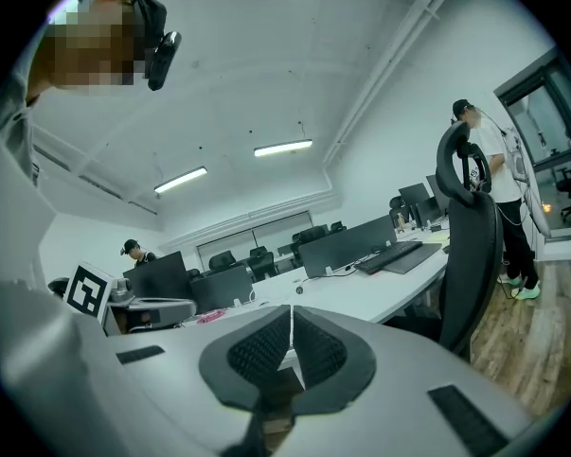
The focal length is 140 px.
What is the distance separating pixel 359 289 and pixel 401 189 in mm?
1333

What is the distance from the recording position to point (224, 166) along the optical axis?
10.865 ft

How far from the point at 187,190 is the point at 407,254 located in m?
4.539

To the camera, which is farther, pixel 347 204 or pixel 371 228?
pixel 347 204

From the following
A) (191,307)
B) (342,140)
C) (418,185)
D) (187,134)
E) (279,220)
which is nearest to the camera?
(191,307)

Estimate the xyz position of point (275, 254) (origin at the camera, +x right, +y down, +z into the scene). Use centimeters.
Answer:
(-29.3, 71.3, 394.1)

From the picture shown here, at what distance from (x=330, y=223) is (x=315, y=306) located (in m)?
3.805

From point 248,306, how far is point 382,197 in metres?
2.898

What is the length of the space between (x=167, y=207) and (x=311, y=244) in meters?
4.318

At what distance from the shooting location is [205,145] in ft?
8.343

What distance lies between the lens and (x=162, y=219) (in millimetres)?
3348

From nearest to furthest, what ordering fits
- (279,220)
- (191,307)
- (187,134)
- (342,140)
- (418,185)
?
(191,307) → (418,185) → (187,134) → (342,140) → (279,220)

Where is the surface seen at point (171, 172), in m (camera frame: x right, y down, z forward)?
(-2.706, -1.341, 2.815)

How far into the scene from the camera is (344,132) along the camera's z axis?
2.563 m

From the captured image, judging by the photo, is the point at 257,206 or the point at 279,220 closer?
the point at 257,206

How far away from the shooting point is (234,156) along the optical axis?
3.134 meters

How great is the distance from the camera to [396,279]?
1.616 feet

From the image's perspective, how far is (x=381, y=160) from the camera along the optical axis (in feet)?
7.191

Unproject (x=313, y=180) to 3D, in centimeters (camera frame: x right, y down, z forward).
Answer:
(77.1, -133.1, 378.2)

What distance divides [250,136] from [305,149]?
153.8cm

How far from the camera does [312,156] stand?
3.833 m

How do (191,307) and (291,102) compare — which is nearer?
(191,307)

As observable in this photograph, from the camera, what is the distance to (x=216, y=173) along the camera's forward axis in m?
3.382
